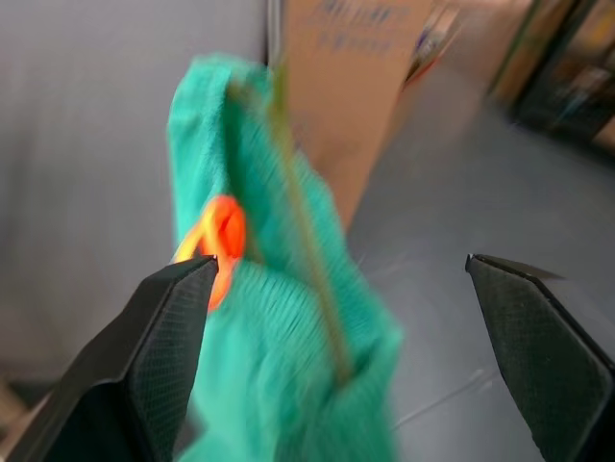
**What's the depth of the spot at (135, 424) in this frame?**
The spot at (135, 424) sits about 0.062 m away.

**How far does the camera sit from the spot at (524, 378)?**
Roughly 0.082 m from the viewpoint.

**In this picture, how far from the camera is the spot at (589, 399)?**
Looks like 0.064 m.

